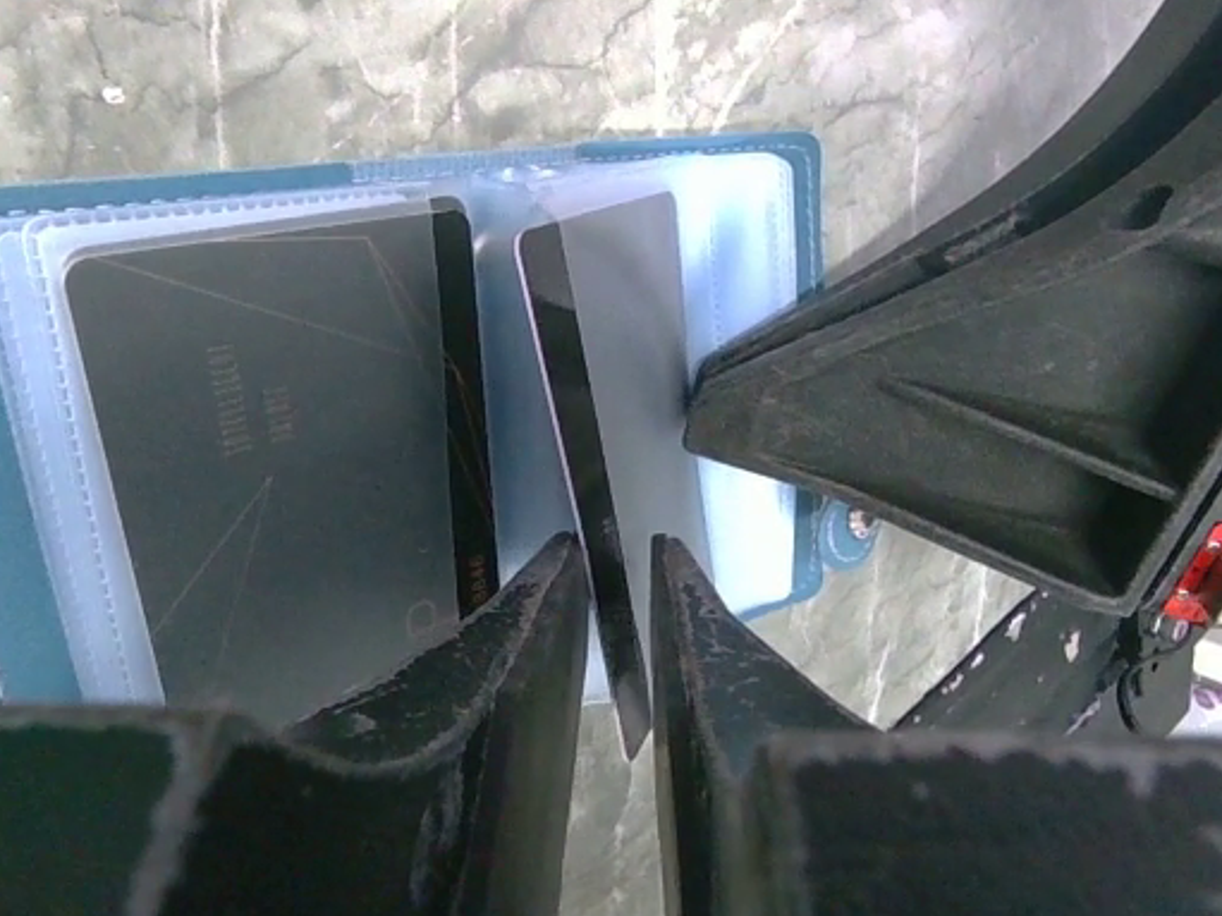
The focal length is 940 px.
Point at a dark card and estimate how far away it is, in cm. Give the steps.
Position in the image: (288, 376)
Opposite edges: (116, 499), (484, 441)
Size in the image = √((484 − 116)² + (499 − 441)²) = 373 px
True size ≈ 5.1 cm
Depth = focal length × true size ÷ size in the image = 940 × 5.1 ÷ 373 = 12.9 cm
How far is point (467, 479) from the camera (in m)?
0.146
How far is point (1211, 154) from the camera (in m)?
0.127
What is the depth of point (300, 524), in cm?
13.0
